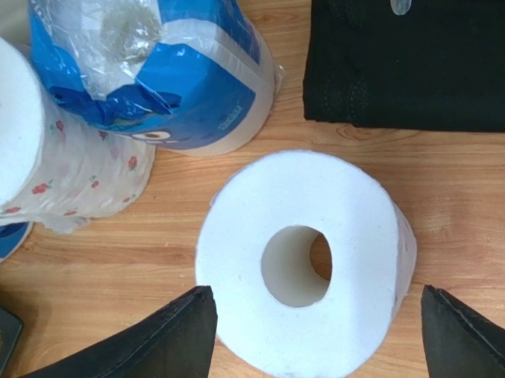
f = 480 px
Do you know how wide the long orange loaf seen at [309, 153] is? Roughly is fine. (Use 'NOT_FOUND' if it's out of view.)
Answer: NOT_FOUND
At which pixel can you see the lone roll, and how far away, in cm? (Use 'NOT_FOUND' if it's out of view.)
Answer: [350, 222], 23 cm
